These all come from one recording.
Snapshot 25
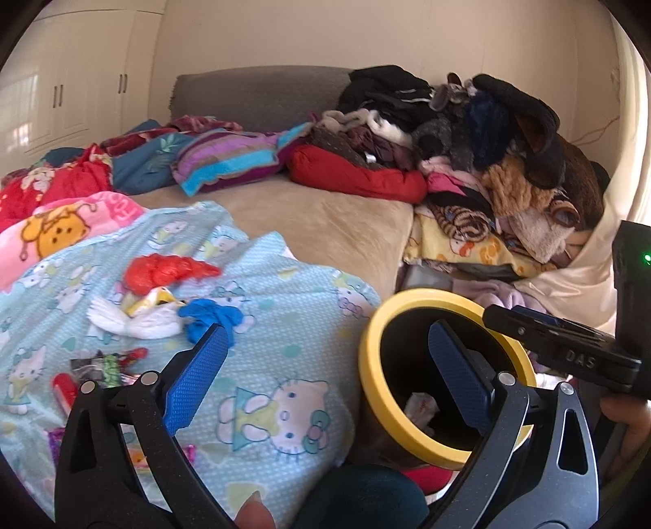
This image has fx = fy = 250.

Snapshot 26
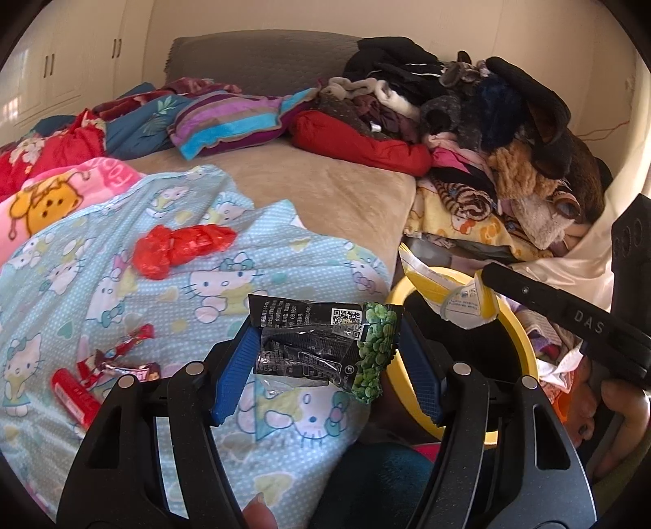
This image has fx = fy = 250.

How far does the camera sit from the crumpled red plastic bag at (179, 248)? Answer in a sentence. The camera sees the crumpled red plastic bag at (179, 248) at a depth of 10.8 inches.
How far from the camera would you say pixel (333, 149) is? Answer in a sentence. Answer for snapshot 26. The camera is separated from pixel (333, 149) by 30.3 inches.
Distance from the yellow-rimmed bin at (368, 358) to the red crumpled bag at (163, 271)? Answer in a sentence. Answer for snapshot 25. The Euclidean distance from the red crumpled bag at (163, 271) to the yellow-rimmed bin at (368, 358) measures 11.1 inches.
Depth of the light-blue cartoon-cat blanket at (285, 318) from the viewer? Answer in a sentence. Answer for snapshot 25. The distance between the camera and the light-blue cartoon-cat blanket at (285, 318) comes out to 12.5 inches.
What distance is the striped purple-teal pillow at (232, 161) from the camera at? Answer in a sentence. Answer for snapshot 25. From the lens, the striped purple-teal pillow at (232, 161) is about 28.0 inches away.
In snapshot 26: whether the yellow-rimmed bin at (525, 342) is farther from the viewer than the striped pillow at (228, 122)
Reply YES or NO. NO
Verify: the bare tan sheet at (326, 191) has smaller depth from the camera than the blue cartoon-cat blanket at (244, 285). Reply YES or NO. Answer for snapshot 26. NO
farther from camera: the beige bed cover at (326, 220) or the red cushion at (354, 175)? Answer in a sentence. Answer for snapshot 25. Between the beige bed cover at (326, 220) and the red cushion at (354, 175), the greater distance from the camera belongs to the red cushion.
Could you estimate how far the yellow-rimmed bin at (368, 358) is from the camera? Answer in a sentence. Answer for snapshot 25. As far as I can tell, the yellow-rimmed bin at (368, 358) is 9.3 inches from the camera.
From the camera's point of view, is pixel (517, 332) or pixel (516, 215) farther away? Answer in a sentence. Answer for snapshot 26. Between pixel (517, 332) and pixel (516, 215), the one that lies farther from the camera is pixel (516, 215).
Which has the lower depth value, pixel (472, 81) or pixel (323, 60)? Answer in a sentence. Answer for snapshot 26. Of the two, pixel (472, 81) and pixel (323, 60), the one nearest the camera is pixel (472, 81).
